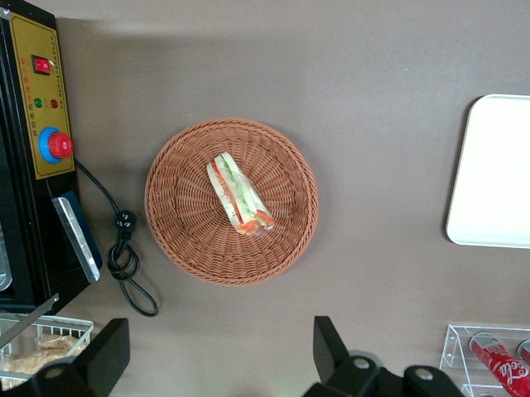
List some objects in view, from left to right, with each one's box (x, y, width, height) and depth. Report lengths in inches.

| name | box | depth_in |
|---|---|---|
| white wire basket | [0, 313, 94, 77] | 27.0 |
| black toaster oven | [0, 0, 102, 313] | 19.6 |
| packaged bread | [2, 334, 86, 56] | 26.2 |
| brown wicker basket | [145, 118, 173, 167] | 23.3 |
| wrapped sandwich | [206, 152, 68, 84] | 18.9 |
| white wire basket | [440, 324, 90, 73] | 25.9 |
| white rectangular tray | [446, 94, 84, 154] | 22.5 |
| red soda can | [470, 332, 60, 65] | 22.1 |

